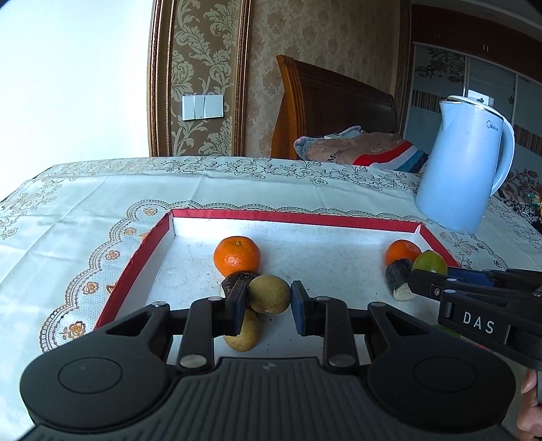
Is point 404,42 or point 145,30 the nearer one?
point 145,30

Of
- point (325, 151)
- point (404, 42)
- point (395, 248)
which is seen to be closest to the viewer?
point (395, 248)

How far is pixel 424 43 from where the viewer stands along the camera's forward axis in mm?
2323

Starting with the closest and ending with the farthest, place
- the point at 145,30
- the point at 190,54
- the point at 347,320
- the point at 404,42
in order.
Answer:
1. the point at 347,320
2. the point at 145,30
3. the point at 190,54
4. the point at 404,42

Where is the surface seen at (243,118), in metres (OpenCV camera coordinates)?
(-0.104, -0.445, 0.988)

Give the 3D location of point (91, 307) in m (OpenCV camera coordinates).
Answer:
(-0.159, 0.073, 0.179)

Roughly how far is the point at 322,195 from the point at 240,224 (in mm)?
195

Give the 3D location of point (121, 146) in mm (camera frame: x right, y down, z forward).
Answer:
(-480, -261, 704)

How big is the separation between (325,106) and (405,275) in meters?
1.292

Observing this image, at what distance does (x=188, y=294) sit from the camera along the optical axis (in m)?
0.210

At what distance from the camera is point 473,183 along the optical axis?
1.064 ft

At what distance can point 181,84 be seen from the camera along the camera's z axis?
0.728m

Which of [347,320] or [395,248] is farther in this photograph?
[395,248]

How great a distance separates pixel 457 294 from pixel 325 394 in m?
0.098

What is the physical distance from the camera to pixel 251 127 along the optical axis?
109.9 cm

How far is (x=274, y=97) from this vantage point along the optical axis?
1.127 m

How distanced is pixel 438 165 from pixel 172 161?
53.9 centimetres

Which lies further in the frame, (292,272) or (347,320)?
(292,272)

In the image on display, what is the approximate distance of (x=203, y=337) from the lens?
7.2 centimetres

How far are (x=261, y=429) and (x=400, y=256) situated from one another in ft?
0.791

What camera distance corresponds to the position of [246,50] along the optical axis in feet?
2.761

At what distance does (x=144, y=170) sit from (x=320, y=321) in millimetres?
496

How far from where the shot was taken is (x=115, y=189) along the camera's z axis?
0.386 meters
